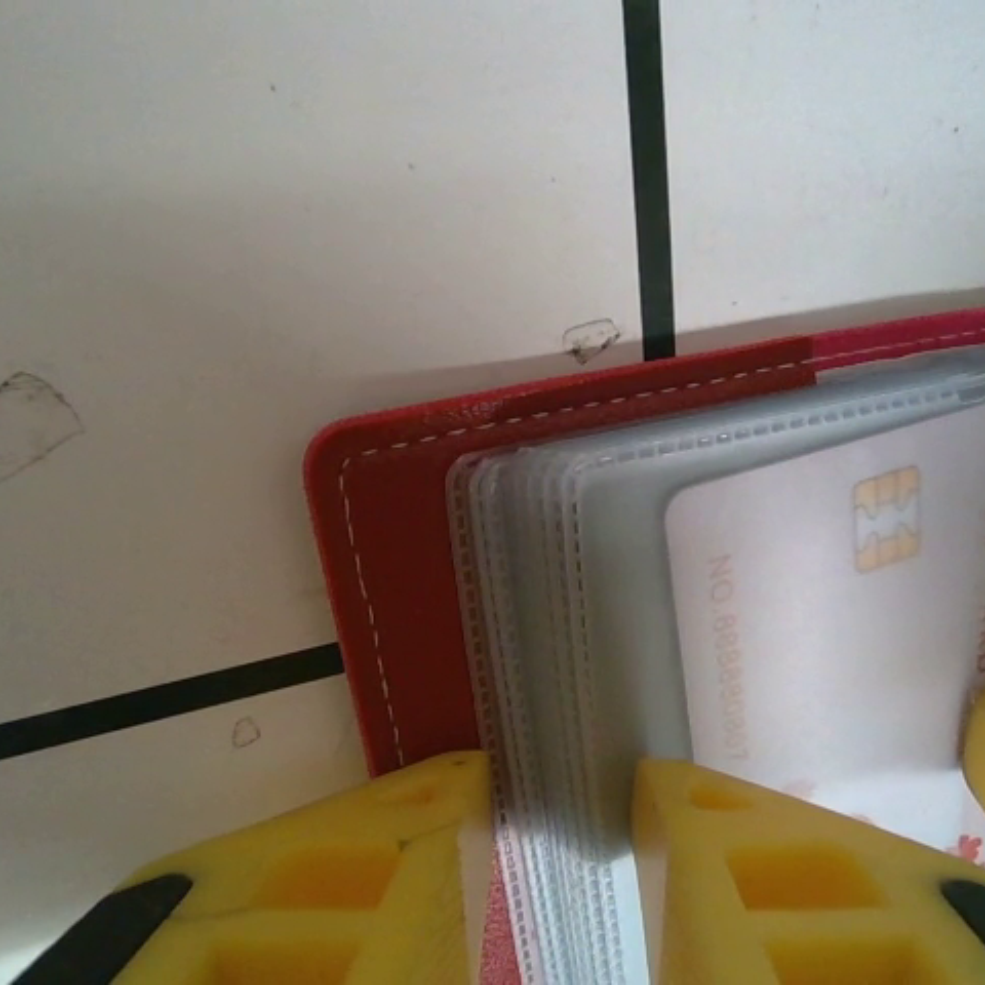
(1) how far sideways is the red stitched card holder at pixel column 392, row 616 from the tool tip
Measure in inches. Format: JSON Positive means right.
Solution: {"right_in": -0.7}
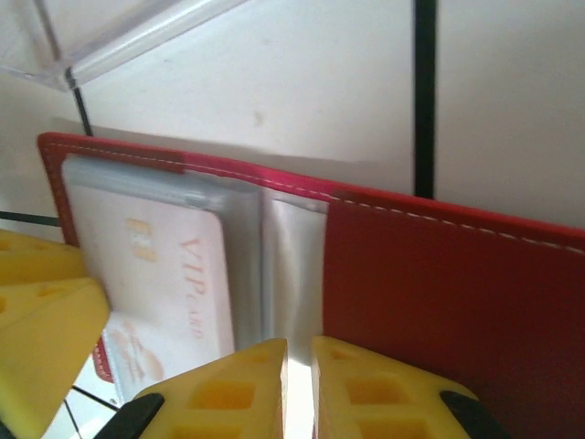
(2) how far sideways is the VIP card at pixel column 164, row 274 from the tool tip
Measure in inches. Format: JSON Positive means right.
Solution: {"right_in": -1.4}
